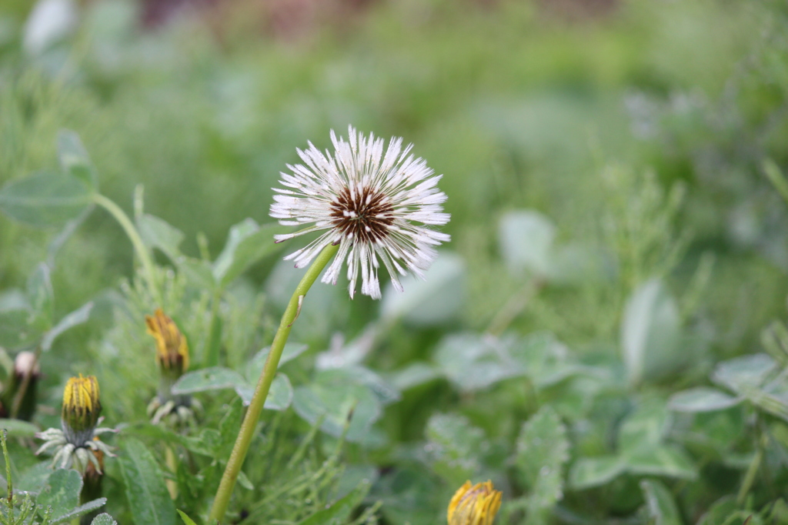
closer to camera (the green leaf at x=651, y=332 vs the pale green leaf with fuzz at x=543, y=457) ... The pale green leaf with fuzz
closer to camera (pixel x=208, y=187 vs the yellow flower bud at x=168, y=342) ... The yellow flower bud at x=168, y=342
closer to camera (the curved flower stem at x=265, y=384 vs pixel x=121, y=249) ... The curved flower stem at x=265, y=384
closer to camera (the white feathery seed vs pixel x=646, y=387) ... The white feathery seed
closer to camera (the closed dandelion bud at x=78, y=428 vs pixel x=313, y=305) ... The closed dandelion bud at x=78, y=428
3D dist the green leaf at x=651, y=332 to the pale green leaf with fuzz at x=543, y=457 ... 2.9 inches
